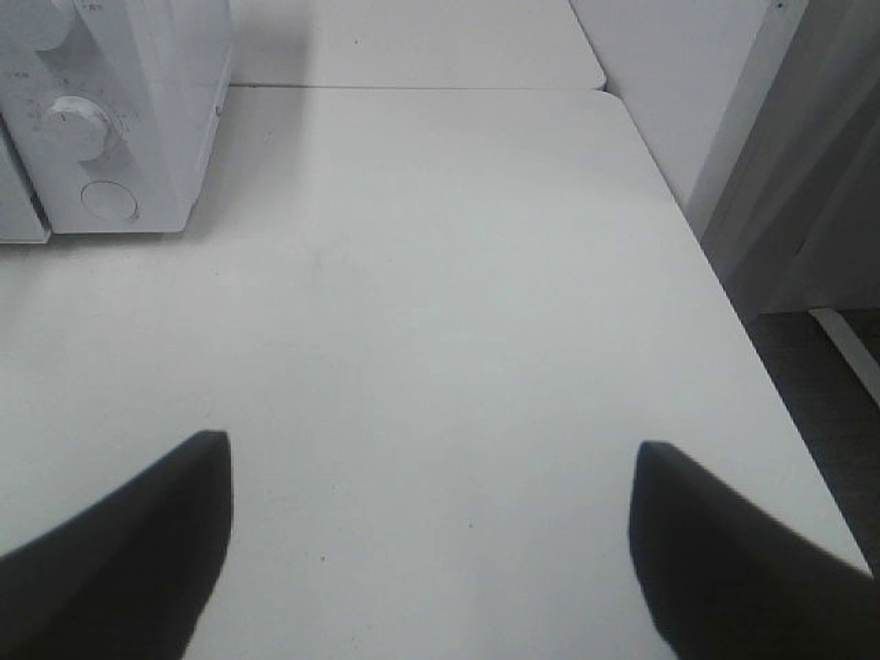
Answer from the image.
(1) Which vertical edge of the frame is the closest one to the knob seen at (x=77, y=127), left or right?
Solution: Left
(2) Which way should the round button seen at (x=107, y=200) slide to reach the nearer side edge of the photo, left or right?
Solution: Left
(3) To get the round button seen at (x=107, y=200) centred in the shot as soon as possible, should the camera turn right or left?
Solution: Left
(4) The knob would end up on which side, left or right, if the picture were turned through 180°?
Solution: Right
